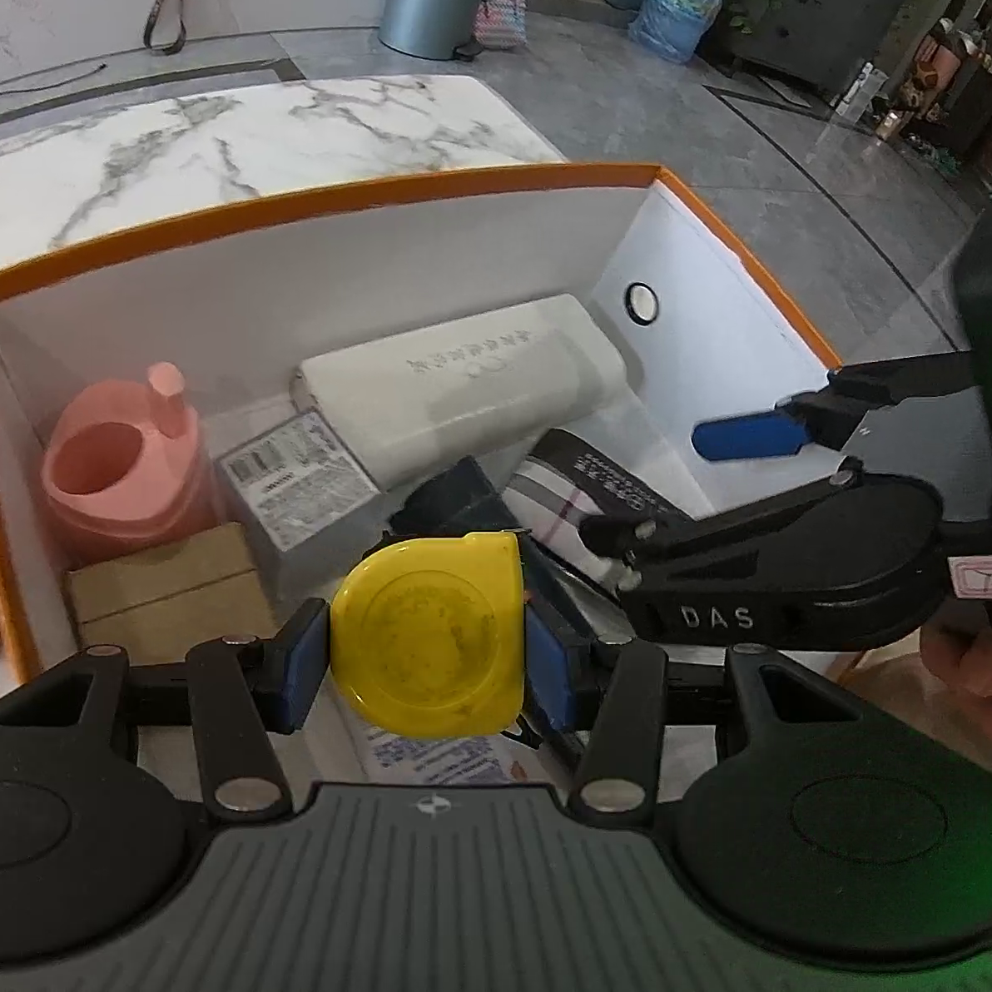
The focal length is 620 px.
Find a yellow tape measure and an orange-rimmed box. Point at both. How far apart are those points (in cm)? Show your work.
Yellow tape measure: at (430, 637), depth ≈ 14.4 cm
Orange-rimmed box: at (305, 202), depth ≈ 19.2 cm
Gap in the image plane ≈ 13.5 cm
Depth gap = 19.2 − 14.4 = 4.8 cm
Straight-line distance = √(gap in the image plane² + depth gap²) = √(13.5² + 4.8²) = 14.3 cm
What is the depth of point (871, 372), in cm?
18.1
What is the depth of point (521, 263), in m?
0.281
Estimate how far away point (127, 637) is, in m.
0.161
